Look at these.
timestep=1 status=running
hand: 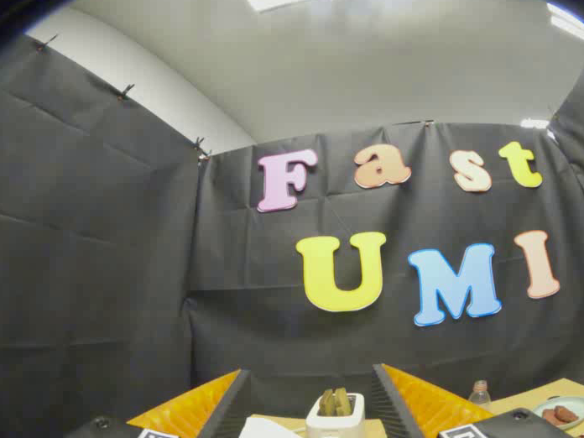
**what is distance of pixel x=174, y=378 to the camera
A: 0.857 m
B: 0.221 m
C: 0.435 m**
A

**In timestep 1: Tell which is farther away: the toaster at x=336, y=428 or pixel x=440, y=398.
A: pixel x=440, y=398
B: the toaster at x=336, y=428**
B

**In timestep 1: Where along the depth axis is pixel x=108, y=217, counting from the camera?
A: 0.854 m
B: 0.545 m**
A

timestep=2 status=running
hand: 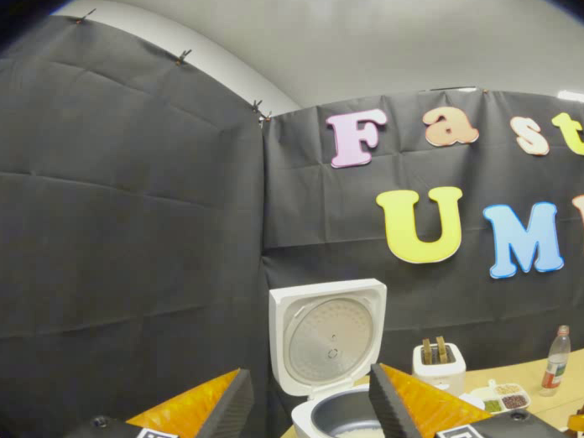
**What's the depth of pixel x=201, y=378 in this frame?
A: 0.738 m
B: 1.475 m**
A

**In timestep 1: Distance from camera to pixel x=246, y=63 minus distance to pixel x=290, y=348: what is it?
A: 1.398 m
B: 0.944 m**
A

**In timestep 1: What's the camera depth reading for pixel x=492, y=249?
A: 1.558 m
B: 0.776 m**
B

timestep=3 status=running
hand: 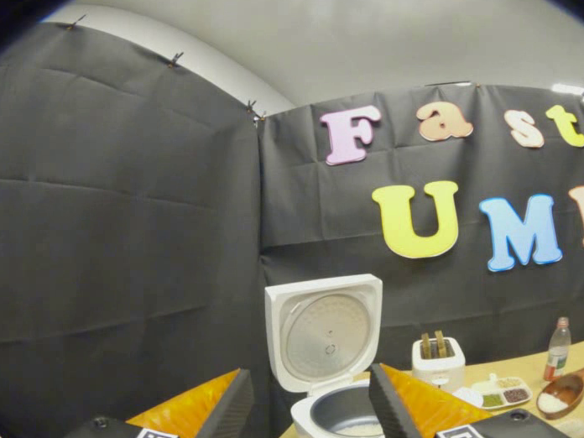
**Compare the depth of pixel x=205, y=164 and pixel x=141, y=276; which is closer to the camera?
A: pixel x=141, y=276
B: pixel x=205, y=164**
A

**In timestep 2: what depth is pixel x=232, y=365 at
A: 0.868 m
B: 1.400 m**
A

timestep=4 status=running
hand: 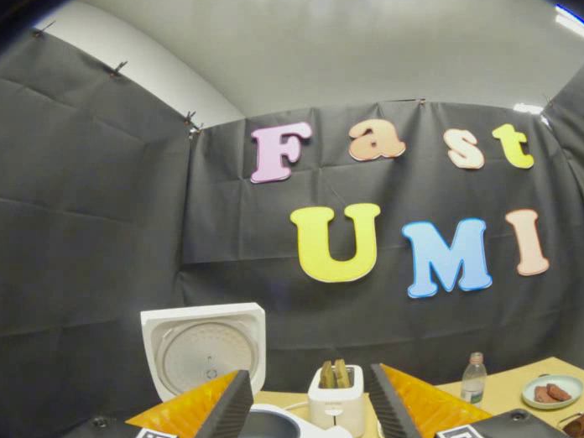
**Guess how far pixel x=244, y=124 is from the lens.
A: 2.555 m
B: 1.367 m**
B

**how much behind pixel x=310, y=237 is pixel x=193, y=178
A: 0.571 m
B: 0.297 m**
B

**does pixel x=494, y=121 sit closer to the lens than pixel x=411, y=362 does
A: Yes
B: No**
B

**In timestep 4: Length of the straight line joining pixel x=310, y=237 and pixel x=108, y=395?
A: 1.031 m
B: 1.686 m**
A

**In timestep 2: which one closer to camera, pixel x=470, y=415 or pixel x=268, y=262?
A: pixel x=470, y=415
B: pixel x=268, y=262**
A

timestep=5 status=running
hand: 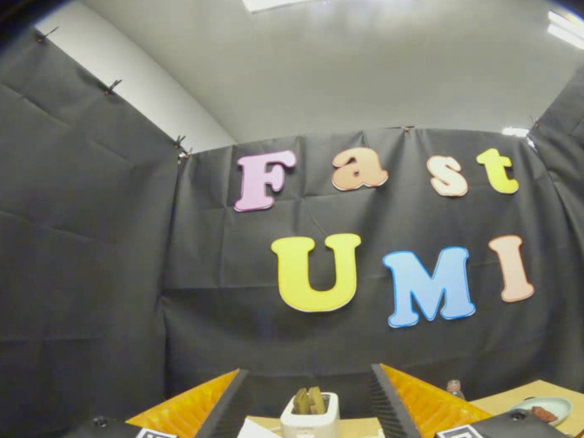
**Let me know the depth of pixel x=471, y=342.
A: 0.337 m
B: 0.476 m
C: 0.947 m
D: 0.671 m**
D

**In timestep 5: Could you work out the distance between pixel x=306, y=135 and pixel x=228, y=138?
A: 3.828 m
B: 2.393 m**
B

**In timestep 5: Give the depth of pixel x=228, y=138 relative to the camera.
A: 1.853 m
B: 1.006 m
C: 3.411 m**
C

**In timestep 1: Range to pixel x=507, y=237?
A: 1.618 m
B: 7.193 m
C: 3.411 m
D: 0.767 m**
D

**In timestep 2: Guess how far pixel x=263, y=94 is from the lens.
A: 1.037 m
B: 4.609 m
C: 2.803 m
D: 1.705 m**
C

